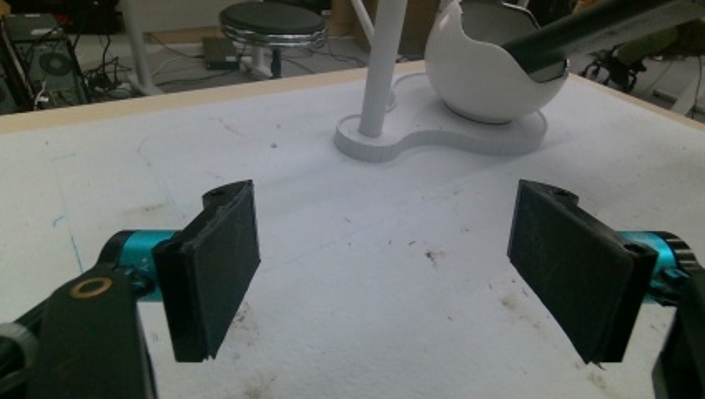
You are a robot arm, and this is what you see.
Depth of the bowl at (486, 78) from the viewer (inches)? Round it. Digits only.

12

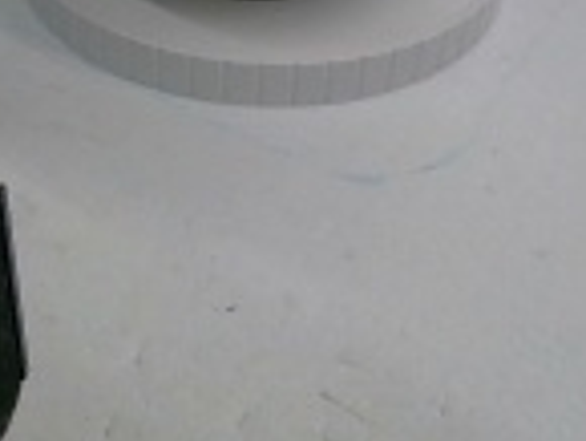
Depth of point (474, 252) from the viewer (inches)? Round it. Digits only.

9

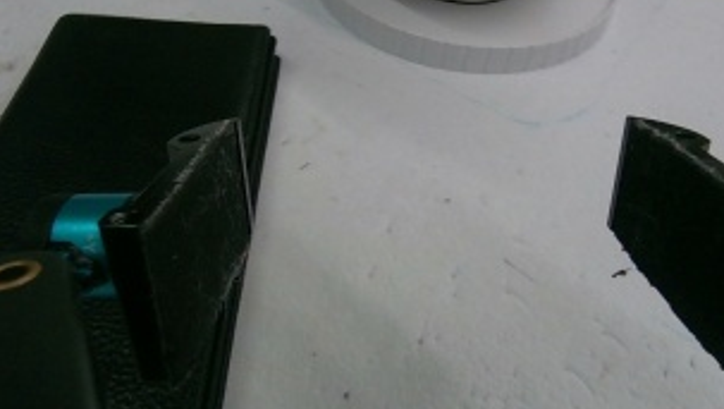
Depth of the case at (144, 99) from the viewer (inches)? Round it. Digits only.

8

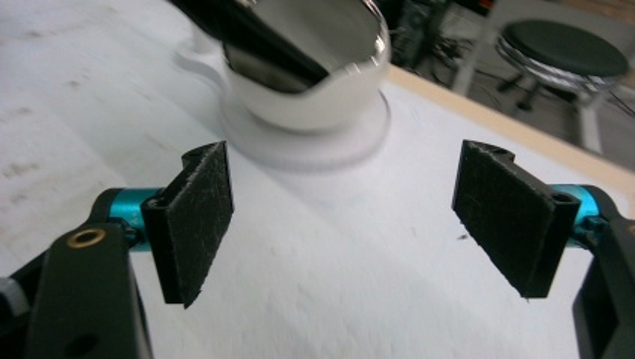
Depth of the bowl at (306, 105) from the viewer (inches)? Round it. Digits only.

9

